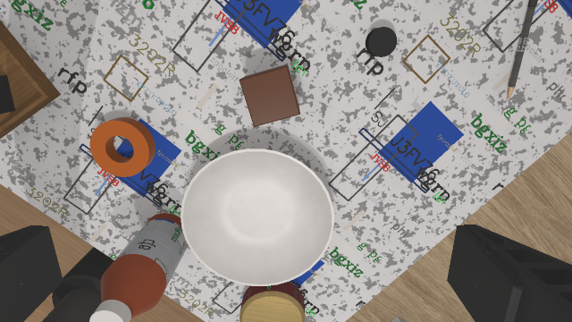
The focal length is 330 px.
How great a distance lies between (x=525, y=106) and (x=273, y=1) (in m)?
0.30

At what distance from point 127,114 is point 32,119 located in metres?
0.11

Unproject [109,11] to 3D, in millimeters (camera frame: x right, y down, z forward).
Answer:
(-184, -156, 347)

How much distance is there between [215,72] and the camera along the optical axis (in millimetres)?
366

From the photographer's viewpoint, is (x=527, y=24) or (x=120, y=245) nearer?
(x=527, y=24)

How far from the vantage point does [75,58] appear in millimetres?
363

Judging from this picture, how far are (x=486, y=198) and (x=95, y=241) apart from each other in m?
0.50

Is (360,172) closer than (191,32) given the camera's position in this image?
No

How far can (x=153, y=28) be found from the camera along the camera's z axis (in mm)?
352

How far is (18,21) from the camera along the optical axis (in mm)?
351

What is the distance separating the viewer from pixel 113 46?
1.176 ft

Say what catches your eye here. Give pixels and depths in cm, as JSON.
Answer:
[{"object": "cap", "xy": [381, 42], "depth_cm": 34.0}, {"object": "nut", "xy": [145, 5], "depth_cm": 34.1}, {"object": "bottle", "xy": [141, 270], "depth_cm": 32.0}, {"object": "bowl", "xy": [257, 217], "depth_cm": 41.6}, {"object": "pencil", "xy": [521, 46], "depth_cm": 34.8}, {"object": "cube", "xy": [270, 95], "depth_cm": 32.5}]

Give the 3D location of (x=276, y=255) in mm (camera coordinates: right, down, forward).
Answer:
(-12, 120, 423)

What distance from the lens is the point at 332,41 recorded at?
1.163ft

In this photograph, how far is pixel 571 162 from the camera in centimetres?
126.5

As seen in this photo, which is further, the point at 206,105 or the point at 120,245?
the point at 120,245

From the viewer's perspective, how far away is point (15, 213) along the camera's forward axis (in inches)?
24.54

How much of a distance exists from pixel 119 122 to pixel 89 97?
50mm
